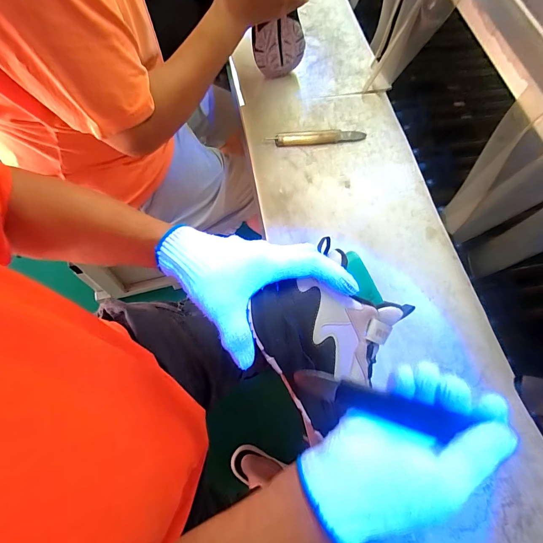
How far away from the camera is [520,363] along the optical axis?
1.654ft

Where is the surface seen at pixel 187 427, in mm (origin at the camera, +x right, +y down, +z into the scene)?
(-114, 212, 446)

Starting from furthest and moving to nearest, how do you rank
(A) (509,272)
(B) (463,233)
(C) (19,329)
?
(A) (509,272) → (B) (463,233) → (C) (19,329)

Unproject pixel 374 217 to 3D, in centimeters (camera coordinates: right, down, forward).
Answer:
(17.2, -9.0, 55.0)

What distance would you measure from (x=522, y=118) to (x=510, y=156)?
44 millimetres

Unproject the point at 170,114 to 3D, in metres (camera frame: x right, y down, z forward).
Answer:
(-0.148, -0.232, 0.485)

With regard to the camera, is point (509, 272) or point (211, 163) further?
point (211, 163)

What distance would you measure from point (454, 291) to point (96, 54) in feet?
1.876

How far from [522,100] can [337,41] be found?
47.5 centimetres

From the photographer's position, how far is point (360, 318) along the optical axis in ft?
1.104

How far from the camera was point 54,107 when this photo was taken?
1.357ft

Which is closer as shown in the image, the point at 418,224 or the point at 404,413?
the point at 404,413

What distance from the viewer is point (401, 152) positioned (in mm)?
610

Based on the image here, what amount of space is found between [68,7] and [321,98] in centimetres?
44.8

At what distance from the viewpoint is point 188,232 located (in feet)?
1.108

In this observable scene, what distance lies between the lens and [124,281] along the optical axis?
3.784 feet

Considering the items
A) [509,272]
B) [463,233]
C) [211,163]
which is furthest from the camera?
[211,163]

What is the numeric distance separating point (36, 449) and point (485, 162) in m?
0.592

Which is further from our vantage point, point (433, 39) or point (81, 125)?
point (433, 39)

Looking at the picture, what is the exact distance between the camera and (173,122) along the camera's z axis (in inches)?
19.48

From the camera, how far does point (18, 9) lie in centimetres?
30.7

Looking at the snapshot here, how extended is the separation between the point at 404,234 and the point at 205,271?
14.76 inches

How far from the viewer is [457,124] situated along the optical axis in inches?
27.86
